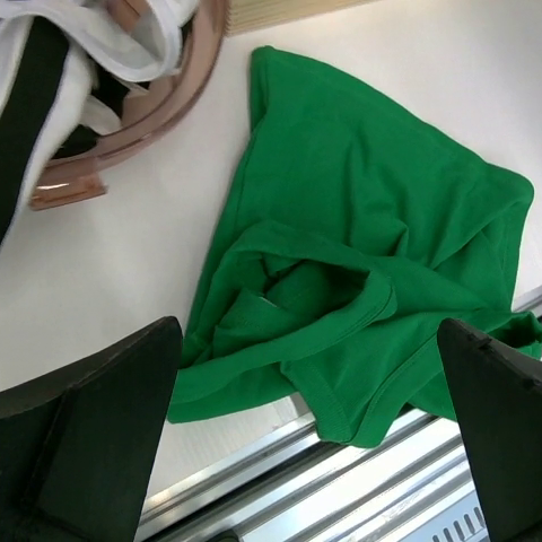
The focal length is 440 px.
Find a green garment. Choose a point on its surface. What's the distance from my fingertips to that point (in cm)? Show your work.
Where the fingertips would meet: pixel (313, 332), depth ≈ 14.9 cm
Green garment: pixel (366, 230), depth ≈ 36.4 cm
Ahead = object depth − fingertip depth = 36.4 − 14.9 = 21.5 cm
Right of the fingertips ≈ 4.1 cm
Down from the fingertips ≈ -5.6 cm
Distance = √(ahead² + right² + down²) = √(21.5² + 4.1² + (-5.6)²) = 22.6 cm
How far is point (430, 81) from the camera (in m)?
0.409
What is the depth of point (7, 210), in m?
0.198
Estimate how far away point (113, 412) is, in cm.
10.0
